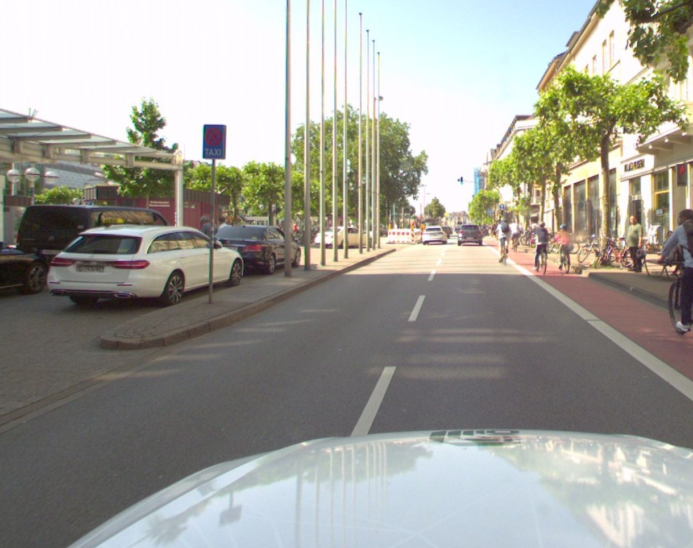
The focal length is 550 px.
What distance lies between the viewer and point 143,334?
8.38m

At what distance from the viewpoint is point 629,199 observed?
27092 millimetres

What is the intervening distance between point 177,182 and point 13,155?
606 cm

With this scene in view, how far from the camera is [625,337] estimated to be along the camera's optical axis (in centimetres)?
691

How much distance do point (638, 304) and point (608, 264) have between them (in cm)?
830

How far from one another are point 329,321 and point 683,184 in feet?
57.6

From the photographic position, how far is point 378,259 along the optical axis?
25528 mm

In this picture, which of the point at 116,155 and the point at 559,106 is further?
the point at 116,155

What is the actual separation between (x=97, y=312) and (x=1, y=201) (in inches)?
459

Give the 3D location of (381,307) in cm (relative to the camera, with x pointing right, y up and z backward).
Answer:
(74, -61, -1060)

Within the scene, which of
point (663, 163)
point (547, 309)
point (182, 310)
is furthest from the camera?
point (663, 163)

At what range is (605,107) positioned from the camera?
51.9ft

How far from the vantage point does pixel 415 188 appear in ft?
245

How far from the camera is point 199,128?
10.3 meters

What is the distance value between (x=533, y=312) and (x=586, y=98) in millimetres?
9076

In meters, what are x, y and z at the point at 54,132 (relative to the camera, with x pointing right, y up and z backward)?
(-8.35, 4.22, -18.35)

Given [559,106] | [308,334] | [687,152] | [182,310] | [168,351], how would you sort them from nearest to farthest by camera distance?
[168,351]
[308,334]
[182,310]
[559,106]
[687,152]

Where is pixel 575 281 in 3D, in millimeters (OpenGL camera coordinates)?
(6156, -243, -13922)

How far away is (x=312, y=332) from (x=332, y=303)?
3032mm

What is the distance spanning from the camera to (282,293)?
40.9 ft

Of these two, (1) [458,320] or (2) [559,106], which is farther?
(2) [559,106]

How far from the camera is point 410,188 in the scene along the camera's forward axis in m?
74.4

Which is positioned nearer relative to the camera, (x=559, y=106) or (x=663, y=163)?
(x=559, y=106)
